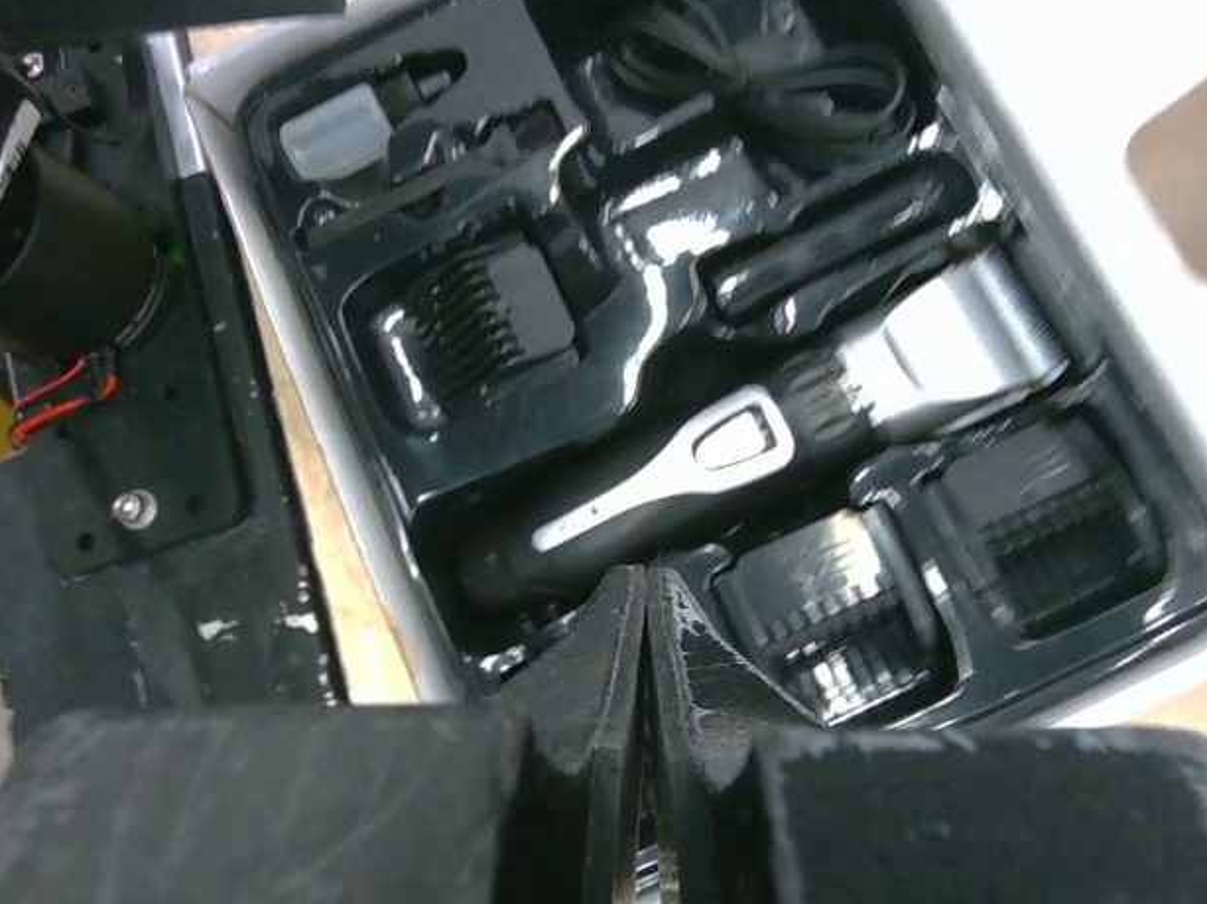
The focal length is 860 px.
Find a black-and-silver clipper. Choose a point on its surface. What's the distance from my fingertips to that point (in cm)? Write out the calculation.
Where the fingertips would meet: at (646, 595), depth ≈ 14.8 cm
Black-and-silver clipper: at (952, 353), depth ≈ 23.2 cm
Forward = object depth - fingertip depth = 23.2 - 14.8 = 8.4 cm
Right of the fingertips ≈ 8.2 cm
Down from the fingertips ≈ -5.1 cm
Straight-line distance = √(forward² + right² + down²) = √(8.4² + 8.2² + (-5.1)²) = 12.8 cm
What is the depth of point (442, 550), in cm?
23.8
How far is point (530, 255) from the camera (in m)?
0.251
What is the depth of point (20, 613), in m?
0.287
